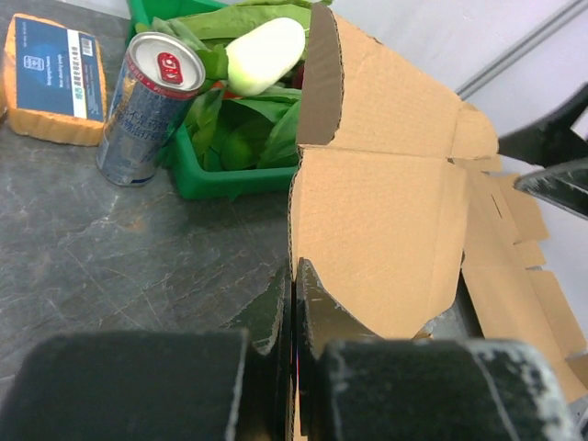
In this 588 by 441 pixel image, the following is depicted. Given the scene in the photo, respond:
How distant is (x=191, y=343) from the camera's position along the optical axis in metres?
0.034

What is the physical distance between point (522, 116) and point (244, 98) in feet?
2.568

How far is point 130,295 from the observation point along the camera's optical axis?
0.970ft

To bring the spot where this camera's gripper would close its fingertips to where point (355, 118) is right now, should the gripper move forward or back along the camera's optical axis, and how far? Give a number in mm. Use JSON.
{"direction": "forward", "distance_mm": 25}

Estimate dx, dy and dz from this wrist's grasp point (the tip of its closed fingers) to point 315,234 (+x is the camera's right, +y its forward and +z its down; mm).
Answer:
(10, 21, -13)

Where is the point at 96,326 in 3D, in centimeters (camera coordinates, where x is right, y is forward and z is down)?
(-15.5, 27.2, 8.0)

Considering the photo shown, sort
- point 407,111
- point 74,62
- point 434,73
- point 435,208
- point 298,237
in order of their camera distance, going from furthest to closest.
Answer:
point 434,73 > point 74,62 > point 435,208 > point 407,111 > point 298,237

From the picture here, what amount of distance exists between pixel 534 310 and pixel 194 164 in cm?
71.3

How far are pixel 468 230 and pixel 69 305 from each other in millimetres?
648

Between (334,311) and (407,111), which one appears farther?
(407,111)

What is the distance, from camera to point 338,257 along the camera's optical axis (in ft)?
0.621

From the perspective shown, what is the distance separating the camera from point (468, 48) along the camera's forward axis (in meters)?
0.794

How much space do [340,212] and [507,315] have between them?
0.591m

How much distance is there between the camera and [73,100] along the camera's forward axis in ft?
0.991

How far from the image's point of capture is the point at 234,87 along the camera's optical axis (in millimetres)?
357

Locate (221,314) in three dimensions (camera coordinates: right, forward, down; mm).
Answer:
(-72, 333, 86)

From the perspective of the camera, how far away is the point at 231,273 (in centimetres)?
35.7

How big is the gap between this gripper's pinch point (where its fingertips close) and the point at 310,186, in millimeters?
39

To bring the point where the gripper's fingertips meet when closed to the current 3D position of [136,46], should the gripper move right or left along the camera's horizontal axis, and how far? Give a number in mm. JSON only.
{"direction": "left", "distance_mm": 107}

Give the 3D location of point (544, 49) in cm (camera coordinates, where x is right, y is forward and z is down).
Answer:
(56.1, 81.7, -39.5)

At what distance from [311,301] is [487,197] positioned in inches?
32.42

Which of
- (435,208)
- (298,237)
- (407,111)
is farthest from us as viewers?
(435,208)

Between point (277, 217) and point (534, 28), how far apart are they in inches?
31.68

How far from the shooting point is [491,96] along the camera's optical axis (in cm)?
91.2

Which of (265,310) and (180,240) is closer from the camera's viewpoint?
(265,310)

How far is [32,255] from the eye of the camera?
268 mm

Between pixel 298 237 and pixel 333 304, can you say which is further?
pixel 298 237
